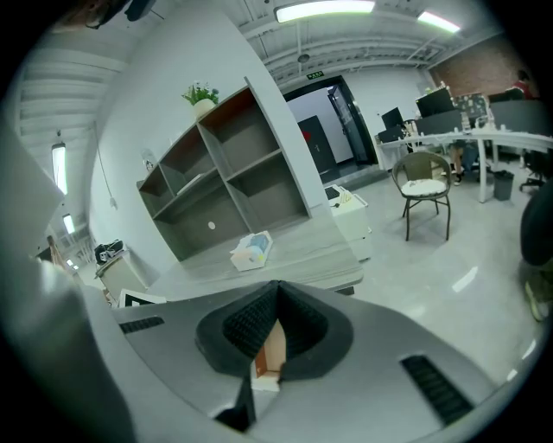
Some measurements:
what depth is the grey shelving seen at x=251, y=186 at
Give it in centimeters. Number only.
60

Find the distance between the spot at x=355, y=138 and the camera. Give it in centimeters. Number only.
264

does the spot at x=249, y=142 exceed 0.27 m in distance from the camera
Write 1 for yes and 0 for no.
1

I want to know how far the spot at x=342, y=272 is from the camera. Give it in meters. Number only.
0.21

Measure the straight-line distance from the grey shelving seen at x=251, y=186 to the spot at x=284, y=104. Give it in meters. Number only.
0.39

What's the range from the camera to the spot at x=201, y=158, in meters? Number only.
0.57

